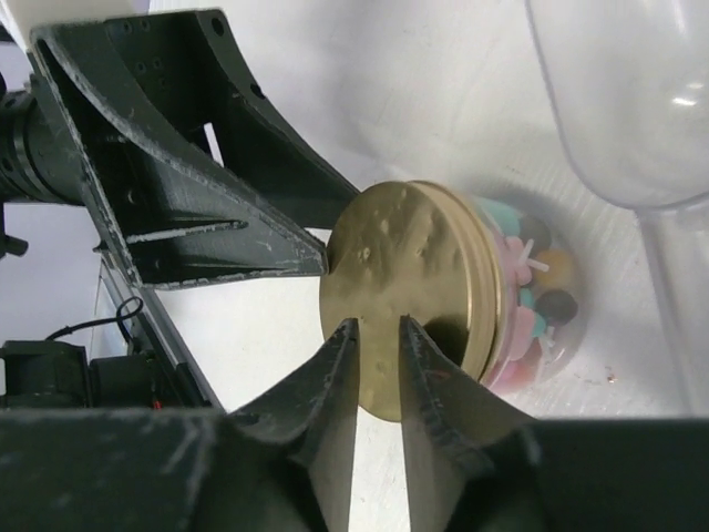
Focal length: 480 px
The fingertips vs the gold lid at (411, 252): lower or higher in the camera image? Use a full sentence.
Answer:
In the camera image, the fingertips appear lower than the gold lid at (411, 252).
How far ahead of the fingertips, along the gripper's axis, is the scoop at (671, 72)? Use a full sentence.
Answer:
The remaining forward travel before the fingers are even with the scoop at (671, 72) is 73 mm.
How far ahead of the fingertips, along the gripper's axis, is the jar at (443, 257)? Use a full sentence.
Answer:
The remaining forward travel before the fingers are even with the jar at (443, 257) is 14 mm.
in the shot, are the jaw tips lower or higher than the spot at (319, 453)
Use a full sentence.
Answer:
The jaw tips are higher in the shot.
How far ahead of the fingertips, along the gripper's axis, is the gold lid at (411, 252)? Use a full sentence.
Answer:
The remaining forward travel before the fingers are even with the gold lid at (411, 252) is 22 mm.
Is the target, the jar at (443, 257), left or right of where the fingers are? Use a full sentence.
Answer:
To grasp the jar at (443, 257), the jaws have to slide right.
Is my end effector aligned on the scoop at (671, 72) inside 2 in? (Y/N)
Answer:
N.
